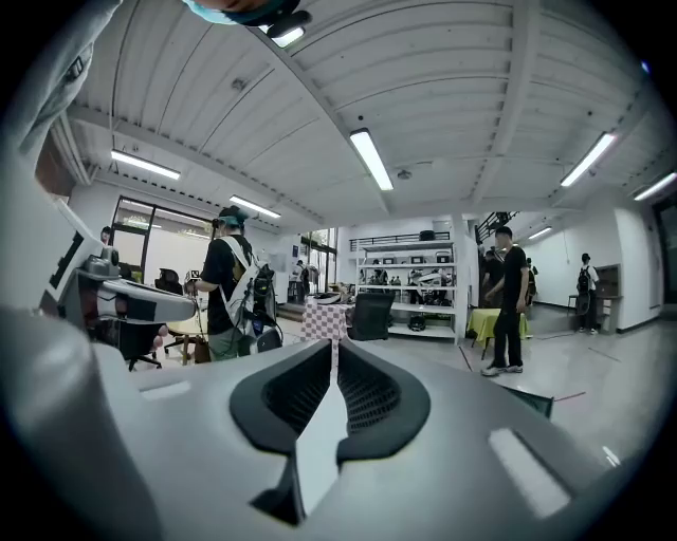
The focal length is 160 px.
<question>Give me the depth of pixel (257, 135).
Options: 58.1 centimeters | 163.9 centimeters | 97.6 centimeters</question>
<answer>163.9 centimeters</answer>
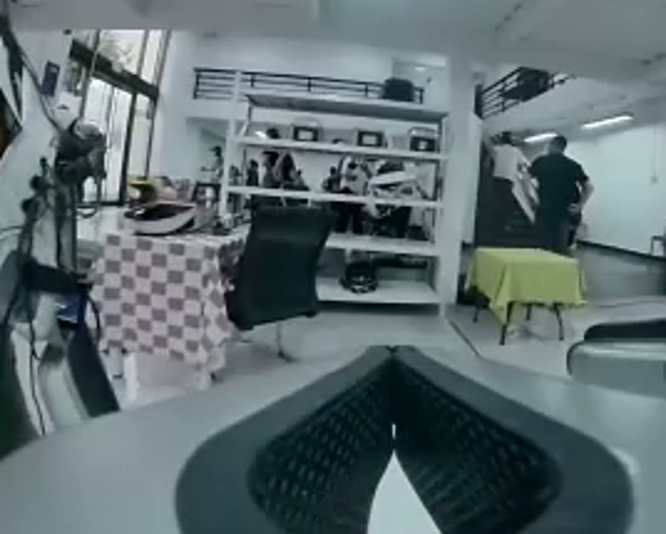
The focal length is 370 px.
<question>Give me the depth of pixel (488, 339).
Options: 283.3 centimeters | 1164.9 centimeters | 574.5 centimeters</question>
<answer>283.3 centimeters</answer>
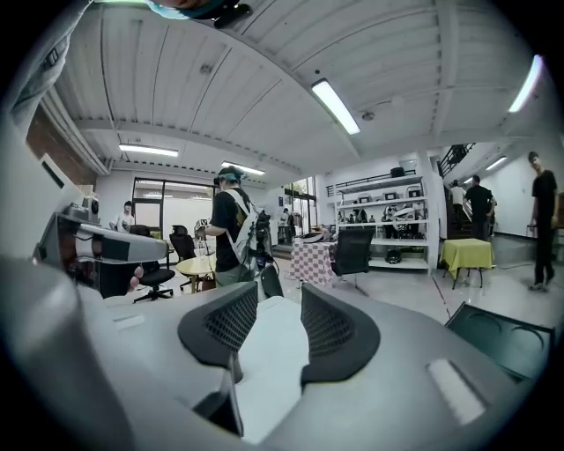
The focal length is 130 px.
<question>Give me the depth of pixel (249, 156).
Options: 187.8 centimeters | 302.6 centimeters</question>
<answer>302.6 centimeters</answer>
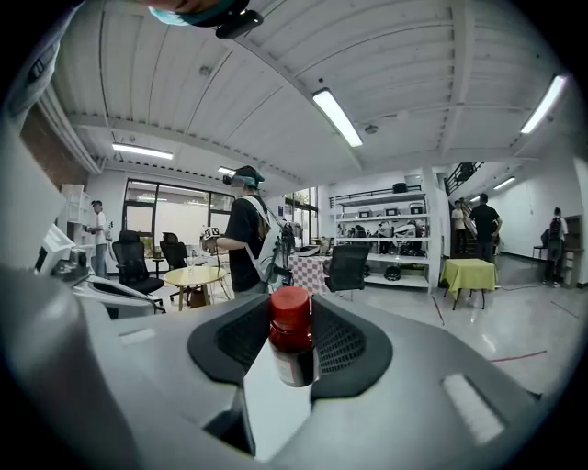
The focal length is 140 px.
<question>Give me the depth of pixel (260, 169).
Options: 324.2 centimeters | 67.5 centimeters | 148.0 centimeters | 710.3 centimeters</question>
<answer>324.2 centimeters</answer>
